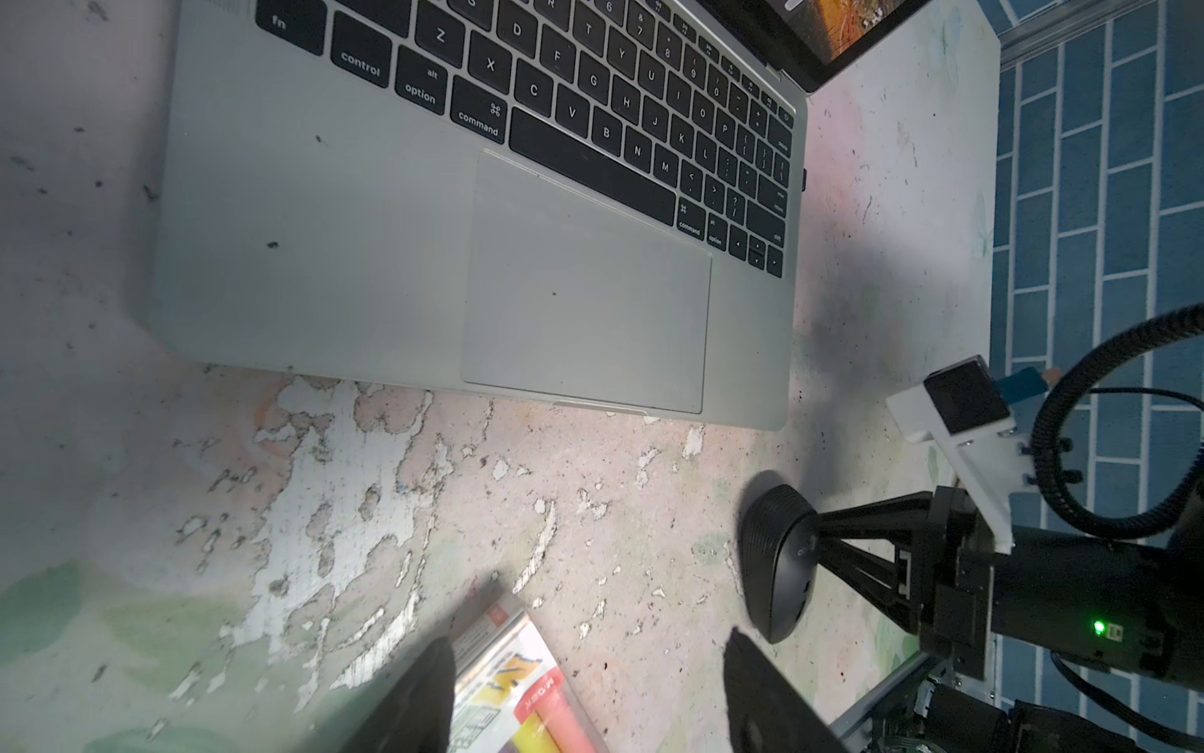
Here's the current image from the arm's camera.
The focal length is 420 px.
Sweeping upward from the bottom border of the picture, would the black mouse be reached before the silver-grey laptop?
yes
If a cloth were dragged sideways across the view toward the left, which would be the final one it met, the silver-grey laptop or the black mouse?
the silver-grey laptop
If a pointer landed on the silver-grey laptop when it was meant for the black mouse, which direction would correct it, left or right?
right
